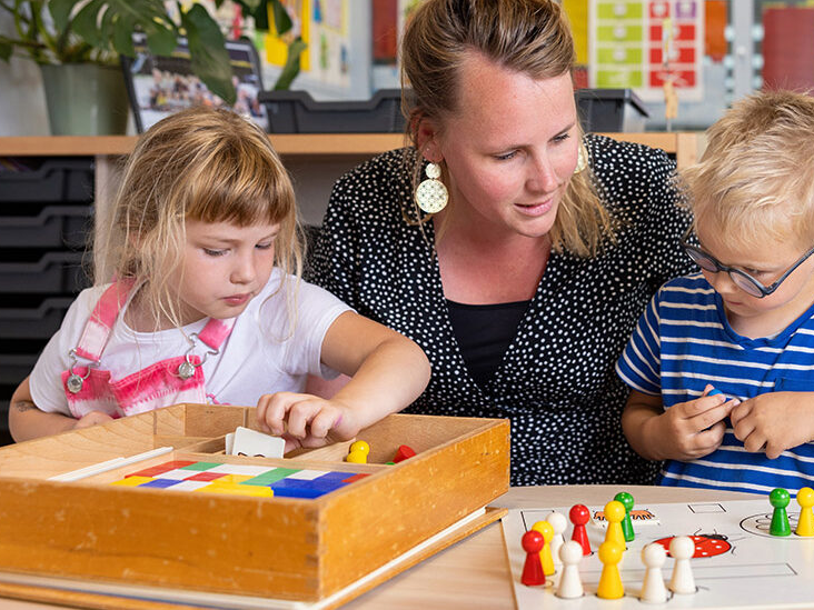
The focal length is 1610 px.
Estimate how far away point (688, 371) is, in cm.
157.5
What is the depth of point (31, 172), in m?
2.231
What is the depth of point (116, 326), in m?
1.621
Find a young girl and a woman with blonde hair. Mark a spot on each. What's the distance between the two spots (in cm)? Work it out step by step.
Young girl: at (212, 305), depth ≈ 157.9 cm
Woman with blonde hair: at (505, 220), depth ≈ 158.6 cm
Difference across the image ≈ 29.9 cm
Depth difference = 158.6 - 157.9 = 0.7 cm
Straight-line distance = sqrt(difference across the image^2 + depth difference^2) = sqrt(29.9^2 + 0.7^2) = 29.9 cm
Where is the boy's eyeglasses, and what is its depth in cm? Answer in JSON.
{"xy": [744, 275], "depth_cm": 145.4}
